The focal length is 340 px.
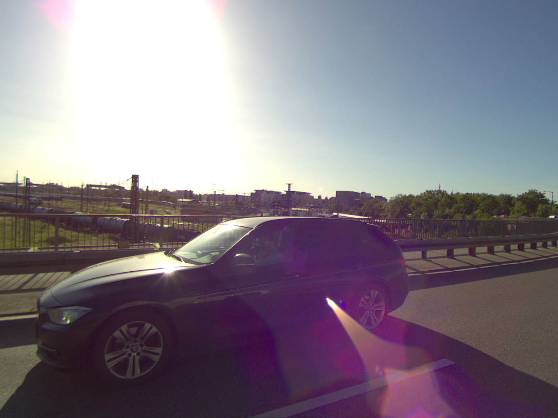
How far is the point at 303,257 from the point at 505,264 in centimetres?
924

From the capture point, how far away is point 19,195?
5440cm

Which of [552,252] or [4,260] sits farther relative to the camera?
[552,252]

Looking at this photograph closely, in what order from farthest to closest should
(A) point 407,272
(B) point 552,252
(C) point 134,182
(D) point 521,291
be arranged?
(C) point 134,182
(B) point 552,252
(D) point 521,291
(A) point 407,272

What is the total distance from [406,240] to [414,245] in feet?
0.48

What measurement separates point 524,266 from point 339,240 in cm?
841

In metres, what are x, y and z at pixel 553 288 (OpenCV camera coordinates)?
(5.63, 1.56, 7.08)

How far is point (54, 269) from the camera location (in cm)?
645

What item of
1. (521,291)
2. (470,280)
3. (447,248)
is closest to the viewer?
(521,291)

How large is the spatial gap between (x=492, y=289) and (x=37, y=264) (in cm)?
813

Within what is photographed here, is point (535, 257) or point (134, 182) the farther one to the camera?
point (134, 182)

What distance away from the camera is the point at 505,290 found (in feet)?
21.9

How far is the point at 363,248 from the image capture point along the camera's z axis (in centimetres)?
435

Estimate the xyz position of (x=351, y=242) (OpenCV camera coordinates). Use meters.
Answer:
(0.91, 0.41, 4.34)

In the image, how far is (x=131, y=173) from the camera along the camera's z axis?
81.3ft

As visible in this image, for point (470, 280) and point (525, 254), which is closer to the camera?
point (470, 280)

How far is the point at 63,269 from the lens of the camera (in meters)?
6.57

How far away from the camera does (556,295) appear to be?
6315 millimetres

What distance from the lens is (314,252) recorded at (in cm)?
376

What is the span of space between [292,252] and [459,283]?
5016 millimetres

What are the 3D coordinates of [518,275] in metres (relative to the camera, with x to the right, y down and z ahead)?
(5.88, 1.57, 8.49)

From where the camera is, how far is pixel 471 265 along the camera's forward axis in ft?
31.8

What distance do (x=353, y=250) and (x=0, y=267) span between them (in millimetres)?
5205
